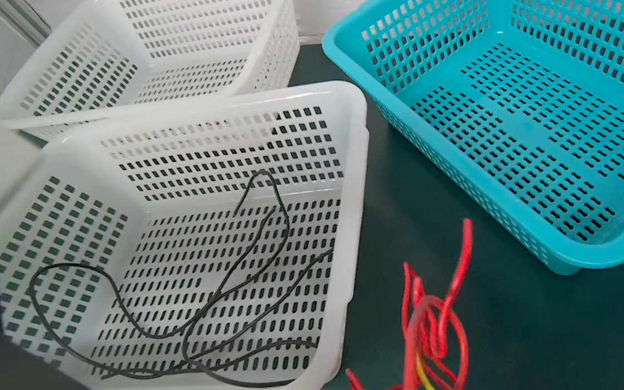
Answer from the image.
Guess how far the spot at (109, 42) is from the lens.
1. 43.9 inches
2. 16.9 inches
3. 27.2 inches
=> 3.
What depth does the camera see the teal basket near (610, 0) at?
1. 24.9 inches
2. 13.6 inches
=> 2.
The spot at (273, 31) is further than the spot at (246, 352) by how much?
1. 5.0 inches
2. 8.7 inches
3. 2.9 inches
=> 1.
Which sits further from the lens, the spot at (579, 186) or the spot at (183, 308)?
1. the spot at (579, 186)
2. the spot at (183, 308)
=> 2.
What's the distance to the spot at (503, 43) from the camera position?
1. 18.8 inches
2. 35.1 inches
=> 1.
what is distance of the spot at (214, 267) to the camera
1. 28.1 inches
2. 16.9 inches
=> 2.
